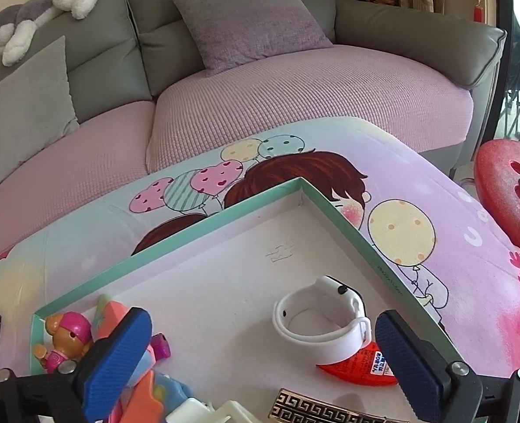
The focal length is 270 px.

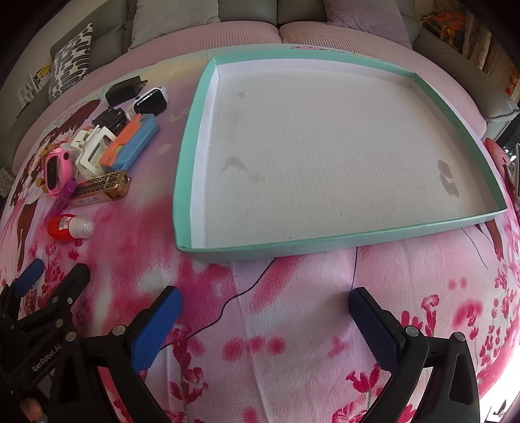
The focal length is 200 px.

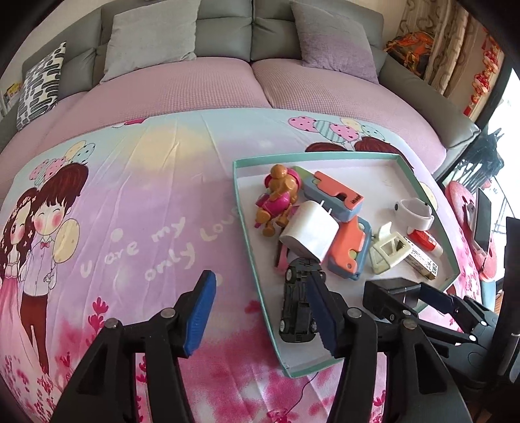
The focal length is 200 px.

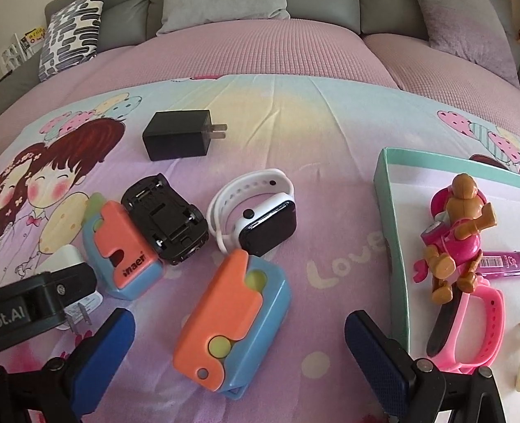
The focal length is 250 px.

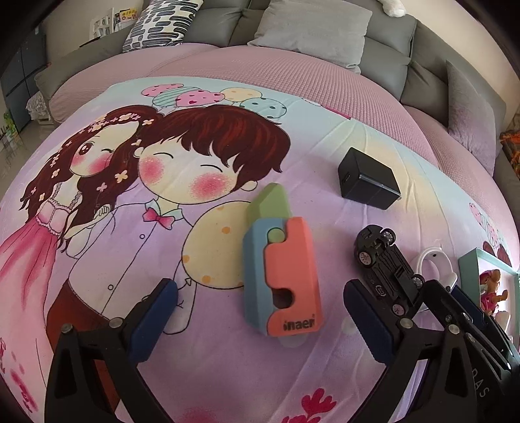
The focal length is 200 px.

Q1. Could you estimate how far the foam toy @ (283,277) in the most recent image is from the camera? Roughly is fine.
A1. Roughly 10 centimetres.

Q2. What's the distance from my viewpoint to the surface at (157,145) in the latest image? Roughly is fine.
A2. Roughly 16 centimetres.

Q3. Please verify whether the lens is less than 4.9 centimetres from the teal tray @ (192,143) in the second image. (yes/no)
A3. No.

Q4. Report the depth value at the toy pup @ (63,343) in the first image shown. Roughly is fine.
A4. Roughly 15 centimetres.

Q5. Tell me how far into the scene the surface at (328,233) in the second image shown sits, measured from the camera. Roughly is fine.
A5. Roughly 12 centimetres.

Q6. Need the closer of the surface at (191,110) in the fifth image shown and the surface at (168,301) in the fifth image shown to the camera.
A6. The surface at (168,301) in the fifth image shown.

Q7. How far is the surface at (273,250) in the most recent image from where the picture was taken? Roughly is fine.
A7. Roughly 11 centimetres.

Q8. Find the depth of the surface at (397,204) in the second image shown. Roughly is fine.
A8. Roughly 12 centimetres.

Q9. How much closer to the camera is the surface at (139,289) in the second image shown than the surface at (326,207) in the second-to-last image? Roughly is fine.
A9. 6 centimetres.

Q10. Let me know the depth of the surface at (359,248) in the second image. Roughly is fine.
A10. Roughly 11 centimetres.

